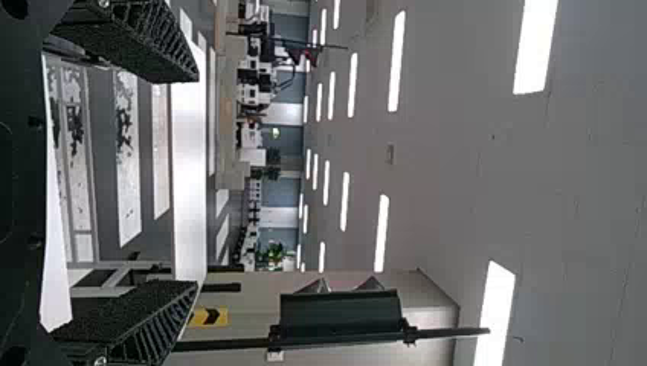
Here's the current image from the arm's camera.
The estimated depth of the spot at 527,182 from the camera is 6.9 feet.
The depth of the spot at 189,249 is 4.8 feet.
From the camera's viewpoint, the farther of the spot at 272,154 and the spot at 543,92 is the spot at 272,154.
